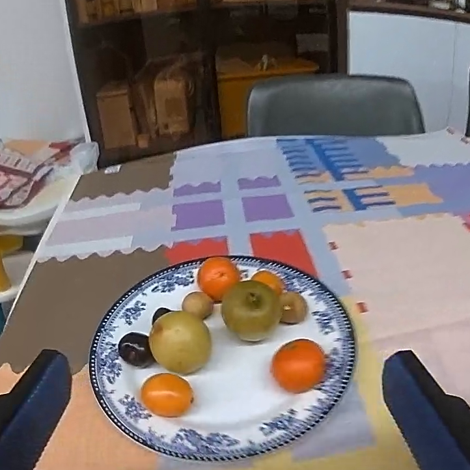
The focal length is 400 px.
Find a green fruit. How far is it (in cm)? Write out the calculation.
Pixel: (250, 310)
Edge pixels: (227, 291), (274, 328)
Span in the image = √((274 − 227)² + (328 − 291)²) = 60 px
True span ≈ 4.7 cm
Distance from the camera = focal length × true span / span in the image = 400 × 4.7 / 60 = 31.3 cm
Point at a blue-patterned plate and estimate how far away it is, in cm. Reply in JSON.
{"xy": [239, 415], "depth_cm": 26.9}
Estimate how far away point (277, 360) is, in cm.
27.6
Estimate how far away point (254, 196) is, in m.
0.540
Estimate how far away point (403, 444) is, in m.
0.234
